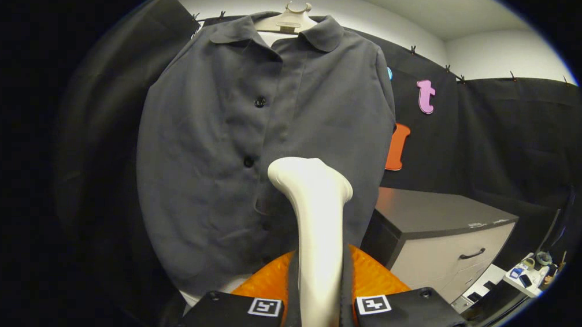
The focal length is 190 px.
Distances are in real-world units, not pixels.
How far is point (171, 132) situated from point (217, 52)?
0.174 m

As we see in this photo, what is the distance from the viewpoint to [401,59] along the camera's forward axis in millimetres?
972

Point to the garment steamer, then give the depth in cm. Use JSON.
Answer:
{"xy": [317, 234], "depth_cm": 11.7}

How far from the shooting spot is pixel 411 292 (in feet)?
0.176

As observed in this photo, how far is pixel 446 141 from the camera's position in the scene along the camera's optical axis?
40.88 inches

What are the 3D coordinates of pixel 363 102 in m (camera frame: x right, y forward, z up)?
(0.111, 0.270, 0.113)

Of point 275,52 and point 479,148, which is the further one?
point 479,148

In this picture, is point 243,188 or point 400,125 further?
point 400,125

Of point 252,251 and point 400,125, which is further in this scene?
point 400,125

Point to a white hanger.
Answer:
(292, 18)

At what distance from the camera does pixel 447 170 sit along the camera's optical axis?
3.496 feet

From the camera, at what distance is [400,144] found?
1.020 m

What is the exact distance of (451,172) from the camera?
3.515 feet

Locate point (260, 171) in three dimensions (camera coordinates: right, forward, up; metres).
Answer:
(-0.042, 0.262, -0.013)

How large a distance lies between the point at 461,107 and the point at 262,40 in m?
1.617

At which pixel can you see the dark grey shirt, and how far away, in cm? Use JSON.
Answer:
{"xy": [259, 148], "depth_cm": 26.4}

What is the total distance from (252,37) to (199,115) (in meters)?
0.175

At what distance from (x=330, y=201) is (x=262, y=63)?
261 millimetres

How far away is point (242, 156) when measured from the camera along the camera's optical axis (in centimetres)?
26.5

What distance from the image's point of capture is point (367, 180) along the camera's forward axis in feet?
0.839
